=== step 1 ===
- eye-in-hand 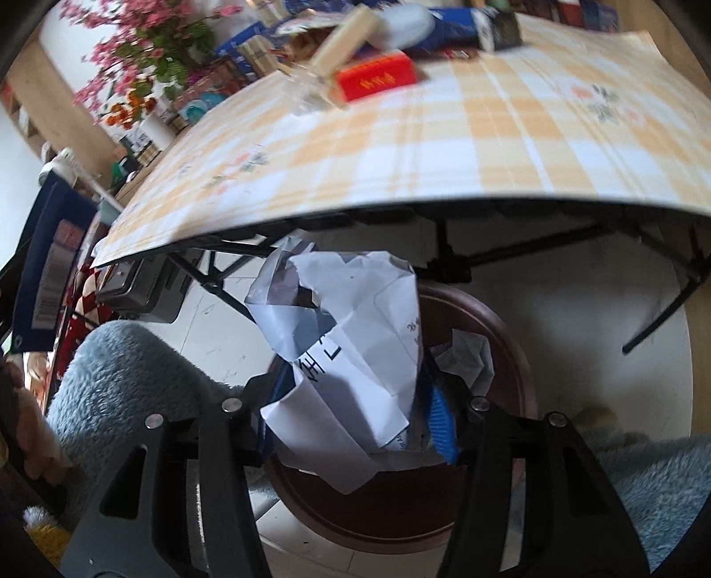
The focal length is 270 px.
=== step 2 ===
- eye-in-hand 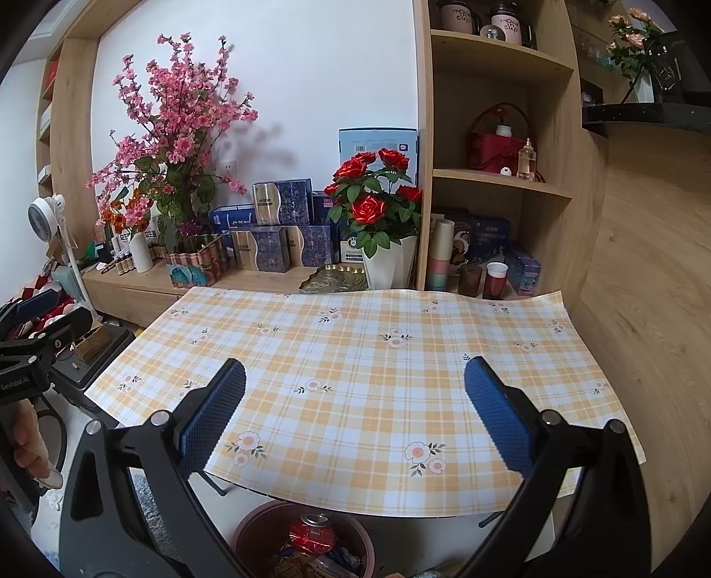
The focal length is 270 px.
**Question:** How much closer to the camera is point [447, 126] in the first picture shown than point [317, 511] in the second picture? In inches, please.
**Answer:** 11.0

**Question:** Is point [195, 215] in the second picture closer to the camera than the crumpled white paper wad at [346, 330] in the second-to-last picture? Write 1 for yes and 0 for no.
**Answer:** 0

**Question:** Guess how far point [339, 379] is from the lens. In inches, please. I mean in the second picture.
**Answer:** 19.8

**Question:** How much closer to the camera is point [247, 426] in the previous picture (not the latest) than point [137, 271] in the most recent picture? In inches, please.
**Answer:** 39.5

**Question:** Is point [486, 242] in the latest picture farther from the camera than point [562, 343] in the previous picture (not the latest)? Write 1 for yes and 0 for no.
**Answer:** 1

